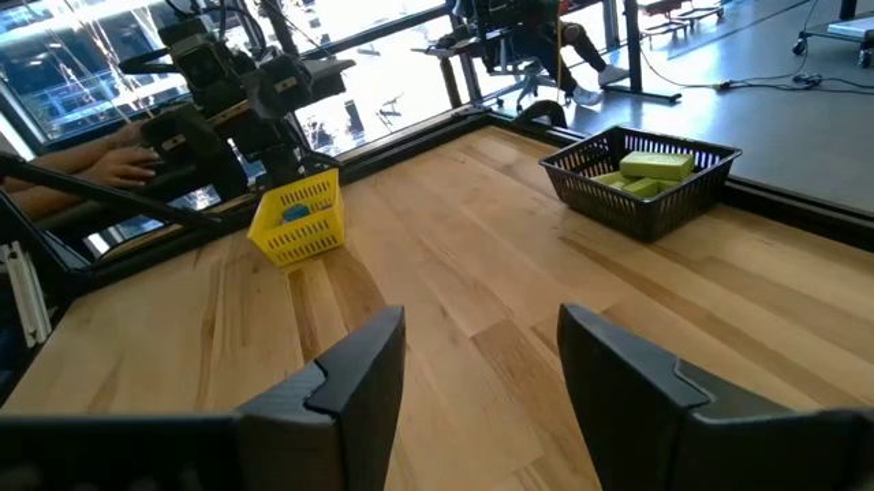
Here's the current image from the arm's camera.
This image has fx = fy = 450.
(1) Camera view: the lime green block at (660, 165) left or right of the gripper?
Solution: right
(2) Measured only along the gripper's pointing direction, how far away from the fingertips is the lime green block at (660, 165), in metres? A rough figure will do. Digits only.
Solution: 0.32
